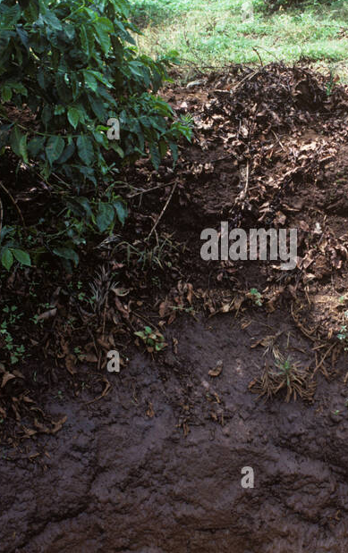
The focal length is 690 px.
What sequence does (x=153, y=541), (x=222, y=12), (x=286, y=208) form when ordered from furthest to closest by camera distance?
(x=222, y=12), (x=286, y=208), (x=153, y=541)

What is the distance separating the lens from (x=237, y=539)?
4.16 meters

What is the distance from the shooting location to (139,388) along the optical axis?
14.3 feet

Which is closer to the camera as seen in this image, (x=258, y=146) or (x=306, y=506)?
(x=306, y=506)

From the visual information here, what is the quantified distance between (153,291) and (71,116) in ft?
5.13

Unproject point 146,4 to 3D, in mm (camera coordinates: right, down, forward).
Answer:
(-328, -3394, 8768)

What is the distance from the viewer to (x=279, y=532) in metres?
4.16

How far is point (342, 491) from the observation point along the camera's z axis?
413 cm

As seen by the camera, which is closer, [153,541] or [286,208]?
[153,541]

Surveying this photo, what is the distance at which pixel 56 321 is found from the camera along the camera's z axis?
4.41 metres

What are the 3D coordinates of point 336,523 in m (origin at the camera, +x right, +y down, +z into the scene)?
(0.99, 1.51, 4.11)

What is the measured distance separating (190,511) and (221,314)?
128 cm

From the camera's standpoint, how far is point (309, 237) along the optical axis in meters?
4.89

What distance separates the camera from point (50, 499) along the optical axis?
158 inches

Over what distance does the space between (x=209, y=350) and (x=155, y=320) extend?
410 mm

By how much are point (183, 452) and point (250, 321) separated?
98 cm

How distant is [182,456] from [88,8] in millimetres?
2558

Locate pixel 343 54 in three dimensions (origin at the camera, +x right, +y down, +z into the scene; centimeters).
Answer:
(172, -225, 689)

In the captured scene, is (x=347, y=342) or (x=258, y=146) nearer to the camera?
(x=347, y=342)

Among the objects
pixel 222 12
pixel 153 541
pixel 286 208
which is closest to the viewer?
pixel 153 541

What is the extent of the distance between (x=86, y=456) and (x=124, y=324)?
2.83ft

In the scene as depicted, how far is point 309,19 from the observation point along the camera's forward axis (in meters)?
8.14

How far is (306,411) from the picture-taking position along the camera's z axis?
4.28m
